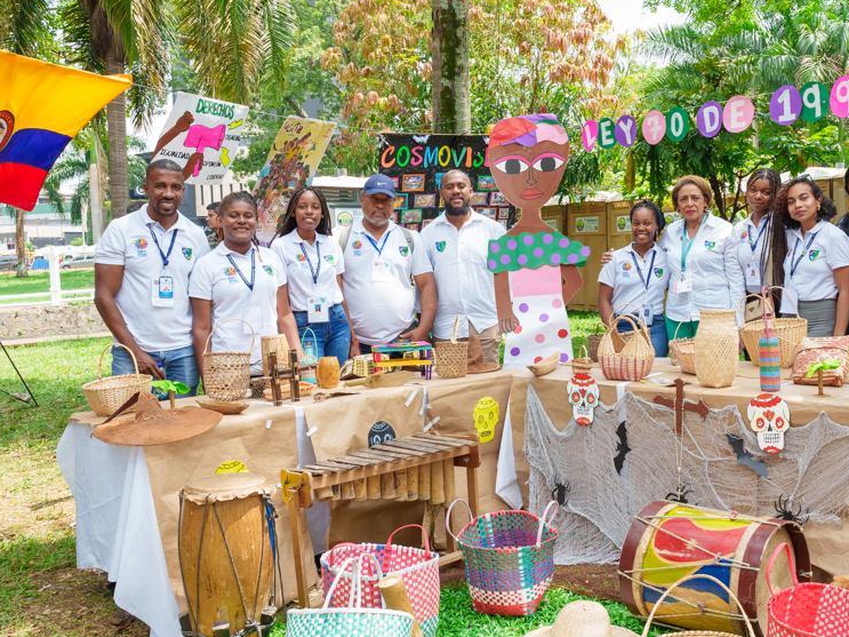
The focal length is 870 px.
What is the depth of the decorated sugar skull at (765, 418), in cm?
339.8
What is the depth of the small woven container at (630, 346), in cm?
396.7
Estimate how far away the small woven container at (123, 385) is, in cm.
347.5
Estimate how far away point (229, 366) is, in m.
3.621
